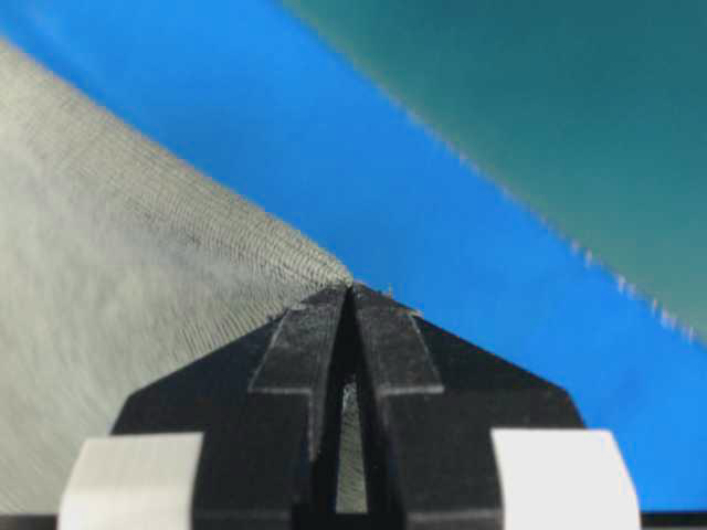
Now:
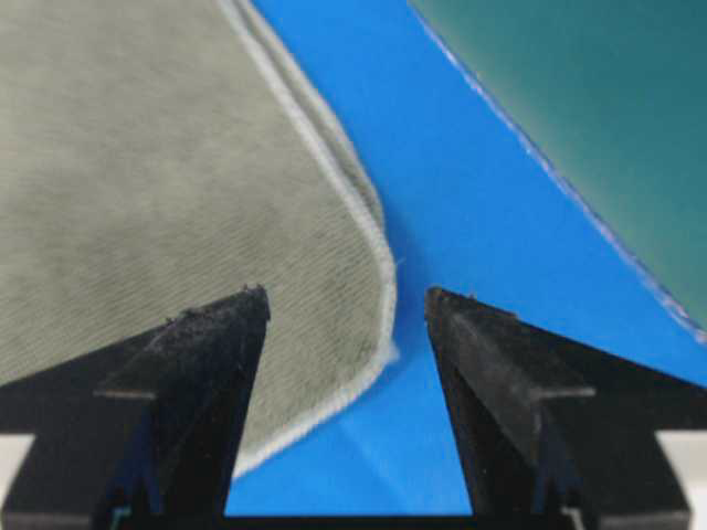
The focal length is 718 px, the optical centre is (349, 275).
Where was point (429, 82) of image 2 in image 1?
[377, 112]
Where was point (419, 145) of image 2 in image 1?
[376, 149]
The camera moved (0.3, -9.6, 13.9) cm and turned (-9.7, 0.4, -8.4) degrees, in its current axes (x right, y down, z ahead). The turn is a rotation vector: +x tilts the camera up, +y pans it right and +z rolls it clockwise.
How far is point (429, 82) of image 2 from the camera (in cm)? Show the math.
In image 1: (377, 112)
Lens distortion: small
With the camera's turn undone = (377, 112) rotated by (9.7, -0.4, 8.4) degrees = (407, -16)
Shift in y = -16 - 82 = -98 px
Pixels from centre = -16 - 275 = -291 px
Depth = (focal length * move down - pixels from centre * move ahead) / shift = (718 * (-9.6) - (-291) * 13.9) / (-98) = (-6892.8 - (-4044.9)) / (-98) = -2847.9 / (-98) = 29.1 cm
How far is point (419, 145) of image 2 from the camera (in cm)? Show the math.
In image 1: (376, 149)
Lens distortion: small
With the camera's turn undone = (376, 149) rotated by (9.7, -0.4, 8.4) degrees = (400, 24)
Shift in y = 24 - 145 = -121 px
Pixels from centre = 24 - 275 = -251 px
Depth = (focal length * move down - pixels from centre * move ahead) / shift = (718 * (-9.6) - (-251) * 13.9) / (-121) = (-6892.8 - (-3488.9)) / (-121) = -3403.9 / (-121) = 28.1 cm
